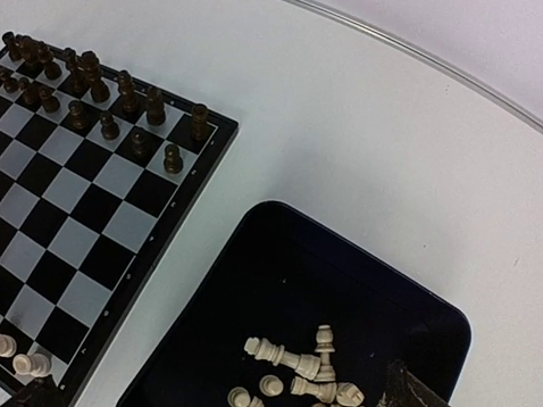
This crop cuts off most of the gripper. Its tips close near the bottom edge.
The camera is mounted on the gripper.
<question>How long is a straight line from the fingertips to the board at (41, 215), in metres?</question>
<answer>about 0.247 m</answer>
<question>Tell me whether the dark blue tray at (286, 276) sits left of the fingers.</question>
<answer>no</answer>
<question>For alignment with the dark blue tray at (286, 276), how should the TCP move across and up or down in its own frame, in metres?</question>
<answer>right by 0.053 m / down by 0.092 m</answer>
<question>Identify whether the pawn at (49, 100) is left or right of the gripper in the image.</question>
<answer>left</answer>
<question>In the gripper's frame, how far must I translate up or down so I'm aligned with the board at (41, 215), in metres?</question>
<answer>down by 0.049 m</answer>
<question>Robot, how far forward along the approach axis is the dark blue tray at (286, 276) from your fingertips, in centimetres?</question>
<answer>about 17.6 cm</answer>
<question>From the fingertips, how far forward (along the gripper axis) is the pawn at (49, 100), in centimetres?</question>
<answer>about 27.1 cm</answer>
